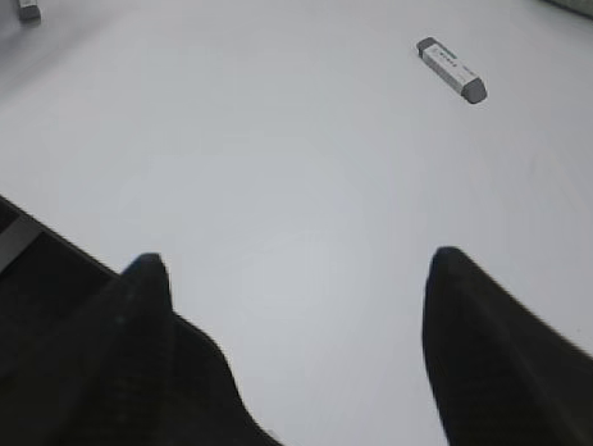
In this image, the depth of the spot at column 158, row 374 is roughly 4.4 in.
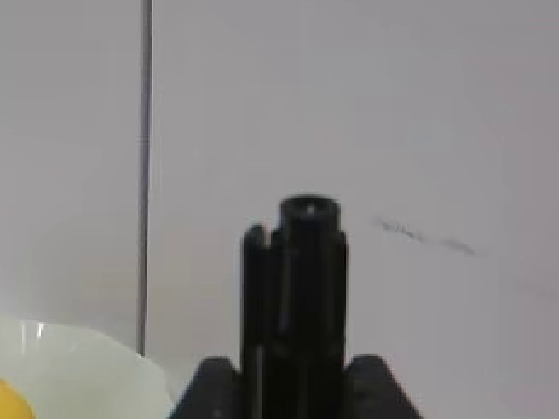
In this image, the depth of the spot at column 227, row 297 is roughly 15.3 in.
